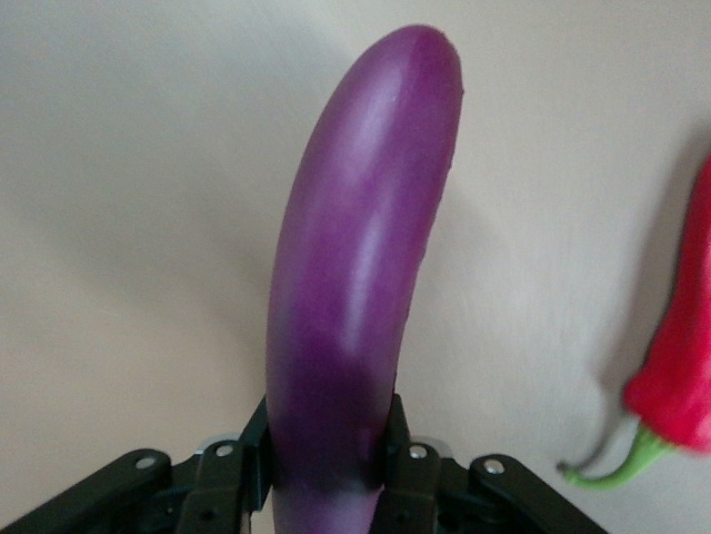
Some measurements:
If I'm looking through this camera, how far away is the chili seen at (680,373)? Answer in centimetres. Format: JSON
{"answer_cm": 17.9}
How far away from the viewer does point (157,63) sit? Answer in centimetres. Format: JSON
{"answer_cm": 19.3}
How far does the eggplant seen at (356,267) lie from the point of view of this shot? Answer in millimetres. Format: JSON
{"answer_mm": 96}
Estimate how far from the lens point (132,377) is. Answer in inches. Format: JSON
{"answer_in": 8.7}
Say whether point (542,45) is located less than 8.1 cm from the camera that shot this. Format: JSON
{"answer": false}
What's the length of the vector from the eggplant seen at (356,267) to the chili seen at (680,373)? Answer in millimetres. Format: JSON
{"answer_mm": 165}
